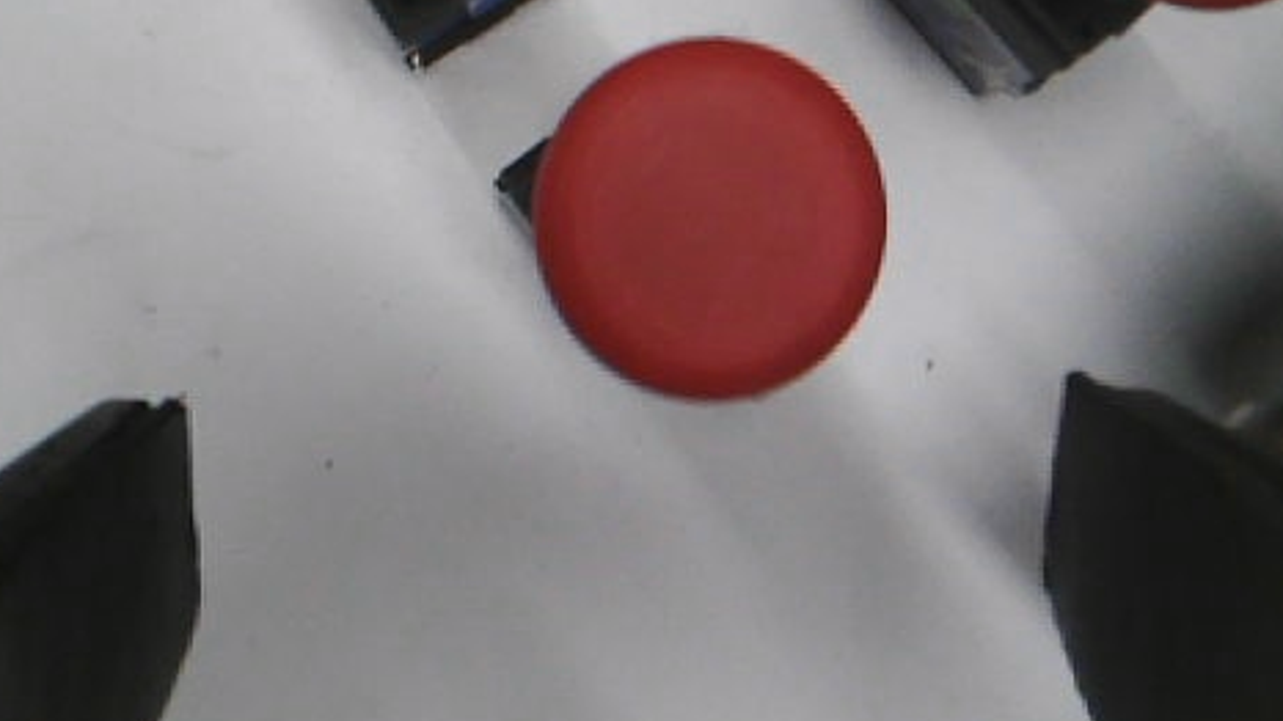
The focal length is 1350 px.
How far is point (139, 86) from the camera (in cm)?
21.2
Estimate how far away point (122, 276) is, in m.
0.21
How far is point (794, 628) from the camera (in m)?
0.22
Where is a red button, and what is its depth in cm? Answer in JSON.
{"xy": [708, 194], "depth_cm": 14.4}
